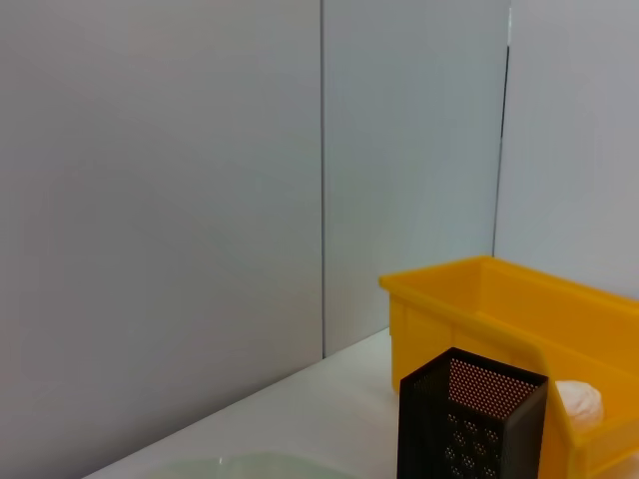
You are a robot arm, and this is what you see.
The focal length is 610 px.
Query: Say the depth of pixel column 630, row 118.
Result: 823 millimeters
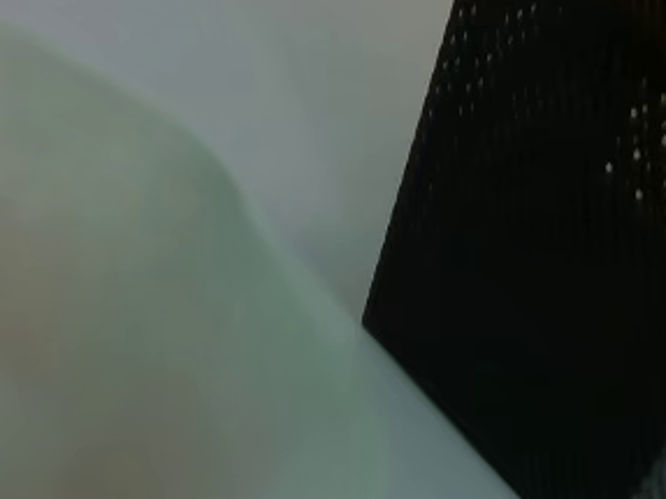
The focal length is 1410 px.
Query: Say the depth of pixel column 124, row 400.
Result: 262 millimeters
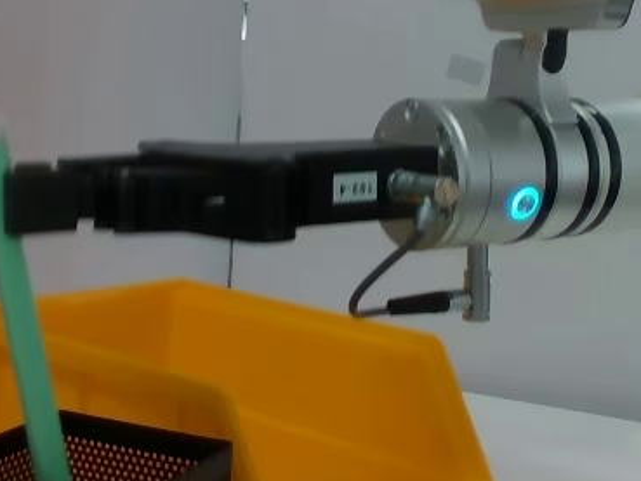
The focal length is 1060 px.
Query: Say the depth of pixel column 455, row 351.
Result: 894 millimeters
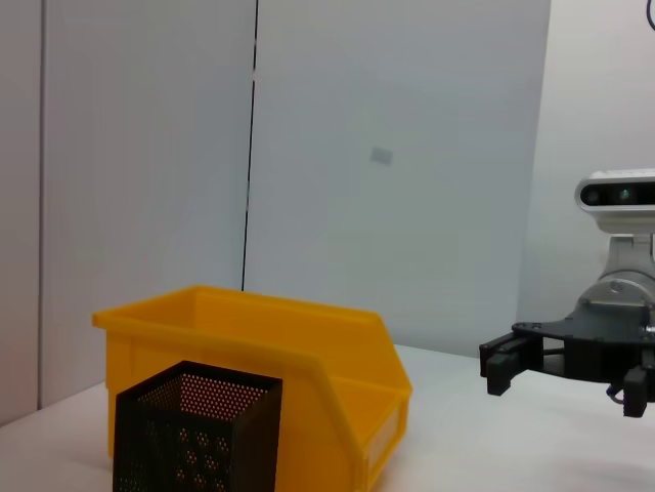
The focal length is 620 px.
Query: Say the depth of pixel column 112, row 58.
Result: 640 millimeters
